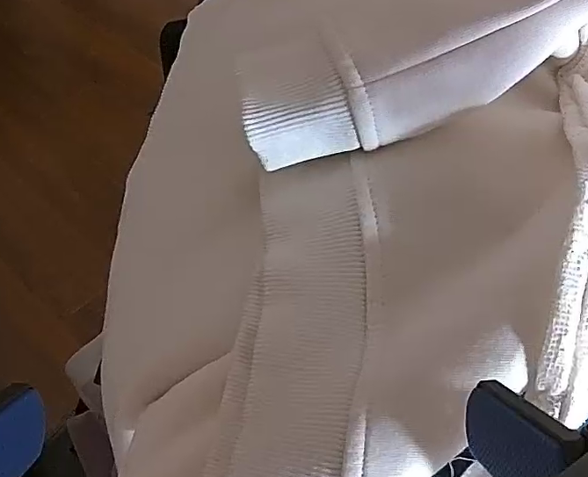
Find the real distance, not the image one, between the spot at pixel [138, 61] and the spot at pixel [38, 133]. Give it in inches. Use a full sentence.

The distance of the spot at pixel [138, 61] from the spot at pixel [38, 133] is about 12.0 inches.

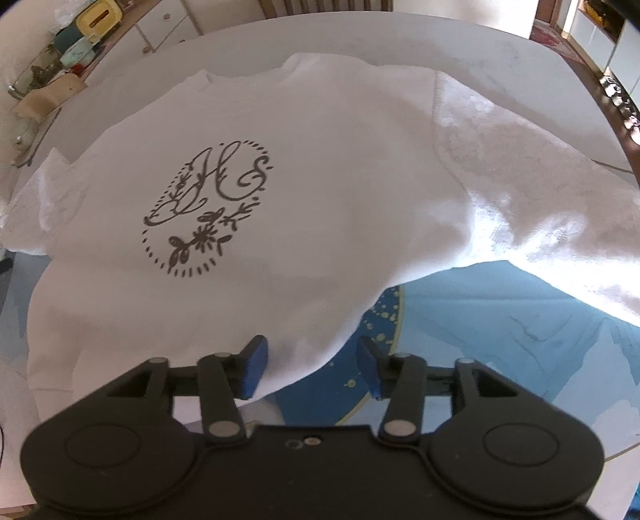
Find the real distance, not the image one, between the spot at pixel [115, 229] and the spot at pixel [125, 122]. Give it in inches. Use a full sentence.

The distance of the spot at pixel [115, 229] from the spot at pixel [125, 122] is about 7.3 inches.

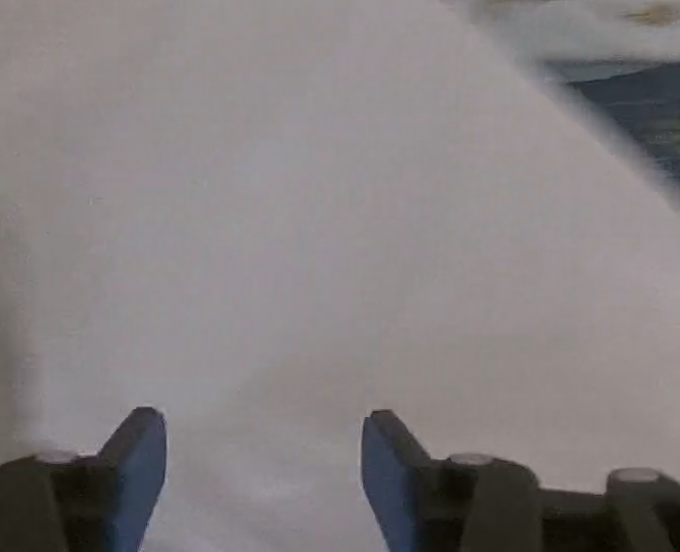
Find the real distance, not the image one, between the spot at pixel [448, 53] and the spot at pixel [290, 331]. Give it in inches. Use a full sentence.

The distance of the spot at pixel [448, 53] from the spot at pixel [290, 331] is about 5.3 inches.

